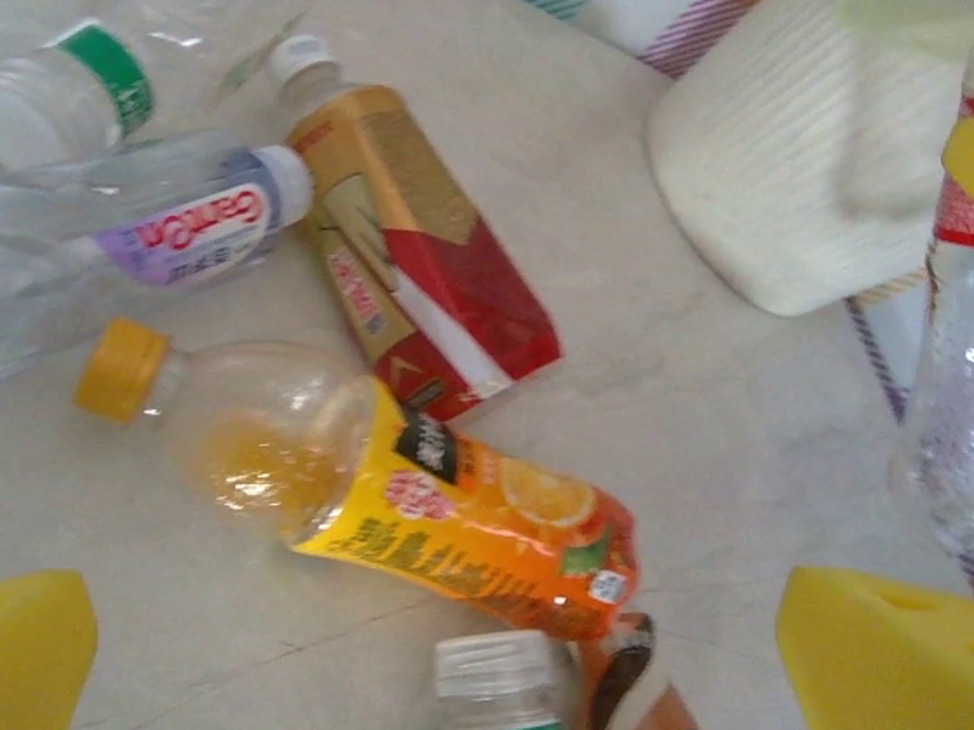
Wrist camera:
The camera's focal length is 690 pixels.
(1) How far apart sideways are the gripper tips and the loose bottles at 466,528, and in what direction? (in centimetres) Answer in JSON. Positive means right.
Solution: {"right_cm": 1.2}
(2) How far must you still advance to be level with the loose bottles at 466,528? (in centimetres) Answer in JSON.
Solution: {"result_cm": 10.8}
